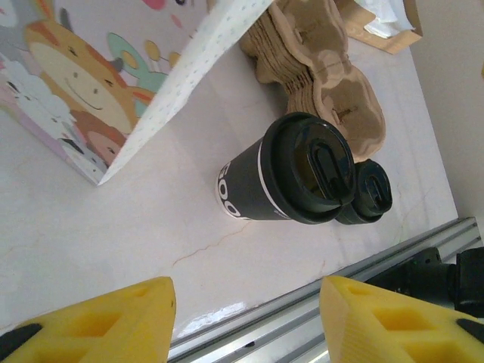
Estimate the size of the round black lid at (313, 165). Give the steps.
Real span ≈ 7.0 cm
Edges: (300, 119), (326, 211)
Span in pixels = √((326 − 300)² + (211 − 119)²) = 96 px
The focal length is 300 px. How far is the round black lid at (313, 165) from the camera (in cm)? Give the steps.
Distance = focal length × real span ÷ span in pixels = 300 × 7.0 ÷ 96 = 21.9 cm
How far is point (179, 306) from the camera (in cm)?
26.2
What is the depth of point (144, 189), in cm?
26.7
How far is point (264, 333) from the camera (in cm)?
30.0
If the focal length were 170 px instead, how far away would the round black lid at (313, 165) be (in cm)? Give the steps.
Distance = focal length × real span ÷ span in pixels = 170 × 7.0 ÷ 96 = 12.4 cm
